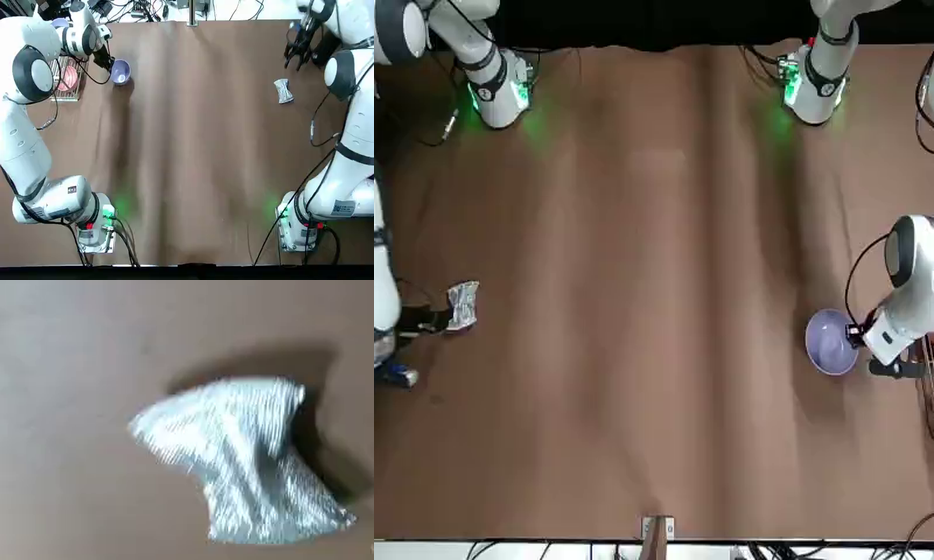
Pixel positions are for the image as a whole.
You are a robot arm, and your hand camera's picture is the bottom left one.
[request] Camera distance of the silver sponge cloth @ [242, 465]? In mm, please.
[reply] 265 millimetres
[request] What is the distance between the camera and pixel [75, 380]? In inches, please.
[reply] 11.3 inches
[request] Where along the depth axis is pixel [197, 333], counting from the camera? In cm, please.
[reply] 25.2 centimetres
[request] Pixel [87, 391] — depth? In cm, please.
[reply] 28.9 centimetres
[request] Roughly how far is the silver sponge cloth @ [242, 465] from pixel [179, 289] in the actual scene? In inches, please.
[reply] 3.9 inches
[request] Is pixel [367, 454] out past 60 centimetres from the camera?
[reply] No
